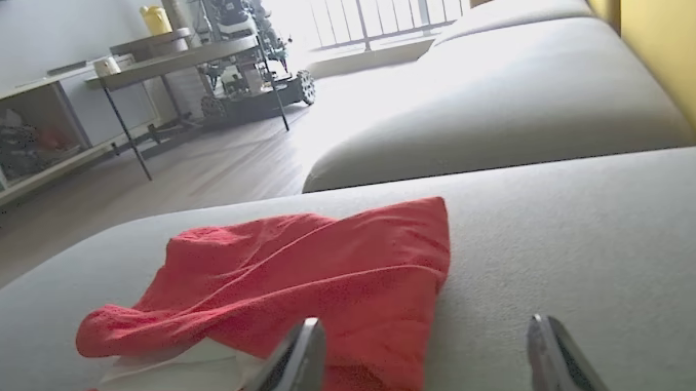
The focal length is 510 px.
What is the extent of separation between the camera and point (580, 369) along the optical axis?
83mm

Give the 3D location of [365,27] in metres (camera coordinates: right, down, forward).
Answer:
(0.157, -1.280, 4.240)

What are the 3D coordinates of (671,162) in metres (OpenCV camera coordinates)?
(0.265, -0.030, 0.396)

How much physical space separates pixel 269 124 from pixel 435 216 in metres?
2.801

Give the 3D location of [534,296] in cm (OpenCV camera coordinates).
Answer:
(10.7, 5.7, 27.7)

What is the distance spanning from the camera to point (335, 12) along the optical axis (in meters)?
4.275

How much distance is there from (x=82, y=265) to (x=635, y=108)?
690mm

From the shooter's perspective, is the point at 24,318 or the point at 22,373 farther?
the point at 24,318

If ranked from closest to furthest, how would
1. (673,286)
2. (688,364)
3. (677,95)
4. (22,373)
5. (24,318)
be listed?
(688,364) → (673,286) → (22,373) → (24,318) → (677,95)

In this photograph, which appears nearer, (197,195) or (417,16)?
(197,195)

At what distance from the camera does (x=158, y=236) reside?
566 millimetres

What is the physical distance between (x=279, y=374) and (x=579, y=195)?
1.127 feet

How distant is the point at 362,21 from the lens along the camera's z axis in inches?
166.68

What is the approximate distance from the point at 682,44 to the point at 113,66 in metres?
2.350

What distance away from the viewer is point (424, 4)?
4.043 meters

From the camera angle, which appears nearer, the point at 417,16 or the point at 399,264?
the point at 399,264

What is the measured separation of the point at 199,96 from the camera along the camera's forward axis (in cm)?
349.5

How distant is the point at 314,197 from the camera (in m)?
0.570

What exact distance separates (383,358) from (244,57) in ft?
10.620

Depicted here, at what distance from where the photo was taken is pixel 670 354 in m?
0.212

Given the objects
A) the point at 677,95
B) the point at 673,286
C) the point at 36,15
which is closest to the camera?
the point at 673,286

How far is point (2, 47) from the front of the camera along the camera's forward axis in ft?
9.193

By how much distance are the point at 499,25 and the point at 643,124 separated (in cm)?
121.2
